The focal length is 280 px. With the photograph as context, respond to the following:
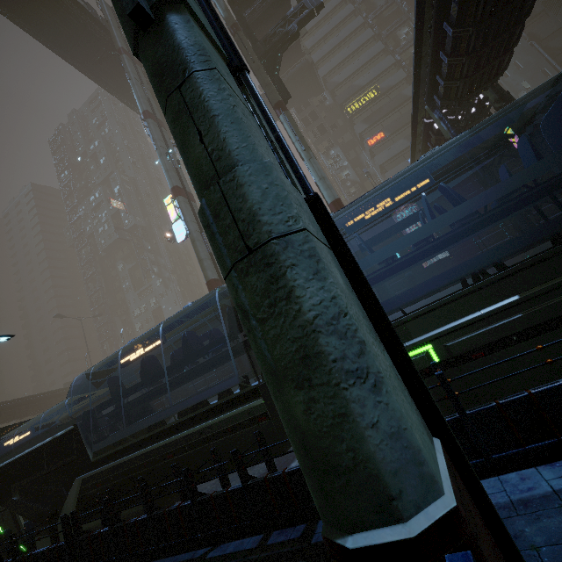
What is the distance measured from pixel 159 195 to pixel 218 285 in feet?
199

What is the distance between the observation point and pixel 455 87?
1319 cm

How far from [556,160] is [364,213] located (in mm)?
3198

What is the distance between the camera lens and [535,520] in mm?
2635

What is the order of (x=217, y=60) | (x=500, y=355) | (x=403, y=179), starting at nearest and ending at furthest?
1. (x=217, y=60)
2. (x=500, y=355)
3. (x=403, y=179)

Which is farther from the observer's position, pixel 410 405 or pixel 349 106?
pixel 349 106

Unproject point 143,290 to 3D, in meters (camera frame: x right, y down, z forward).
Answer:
(-30.38, 2.04, 62.12)

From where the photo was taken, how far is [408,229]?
2783 centimetres

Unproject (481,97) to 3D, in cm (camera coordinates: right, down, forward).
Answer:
(1125, -1032, 1576)

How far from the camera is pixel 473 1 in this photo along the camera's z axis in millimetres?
9508

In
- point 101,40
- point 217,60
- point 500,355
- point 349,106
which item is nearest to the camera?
point 217,60

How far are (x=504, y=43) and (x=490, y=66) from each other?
0.88m

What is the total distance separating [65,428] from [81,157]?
295ft

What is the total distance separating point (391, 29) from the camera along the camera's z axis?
45.4 m

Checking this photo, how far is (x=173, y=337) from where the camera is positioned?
3862 cm

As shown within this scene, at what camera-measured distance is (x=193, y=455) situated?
6.90 metres

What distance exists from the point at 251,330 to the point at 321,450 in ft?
2.83

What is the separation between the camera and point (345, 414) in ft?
5.29

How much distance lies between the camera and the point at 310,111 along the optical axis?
151 ft

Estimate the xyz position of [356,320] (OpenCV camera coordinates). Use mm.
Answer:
(513, 264, 1899)

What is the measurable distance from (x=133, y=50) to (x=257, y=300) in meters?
3.04

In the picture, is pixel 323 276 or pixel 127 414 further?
pixel 127 414

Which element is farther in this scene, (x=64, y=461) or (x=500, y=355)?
(x=64, y=461)
